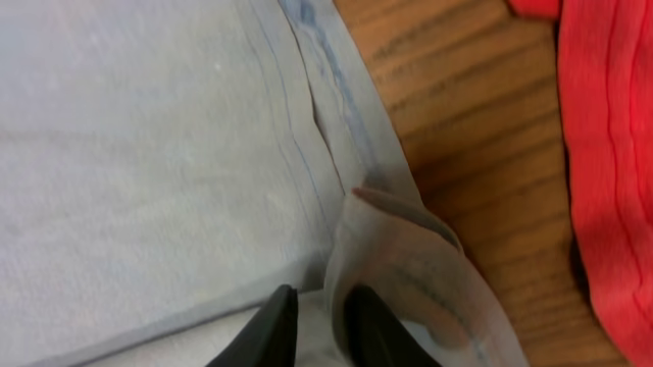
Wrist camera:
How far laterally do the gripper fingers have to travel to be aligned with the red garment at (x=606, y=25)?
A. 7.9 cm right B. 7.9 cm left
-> A
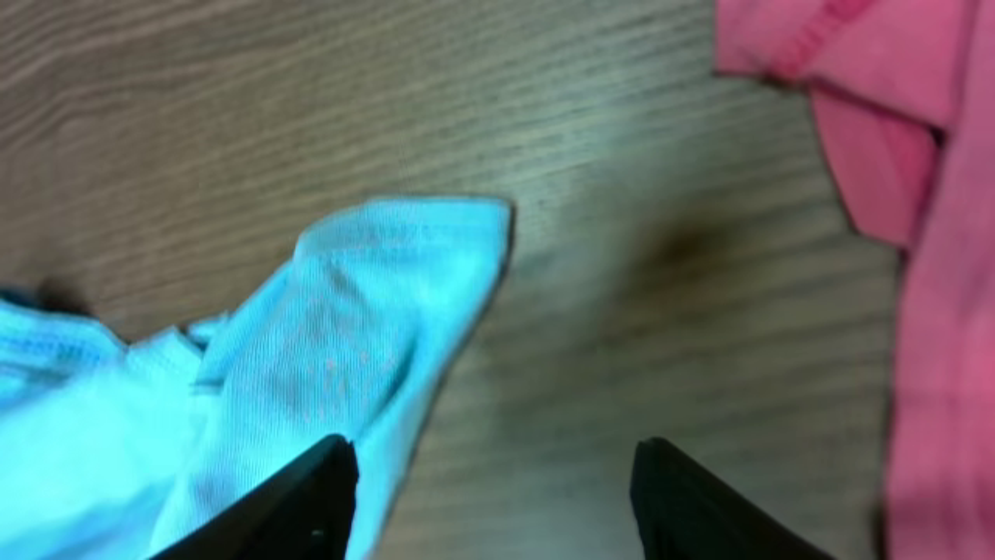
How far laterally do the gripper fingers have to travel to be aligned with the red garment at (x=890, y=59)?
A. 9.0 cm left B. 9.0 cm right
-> B
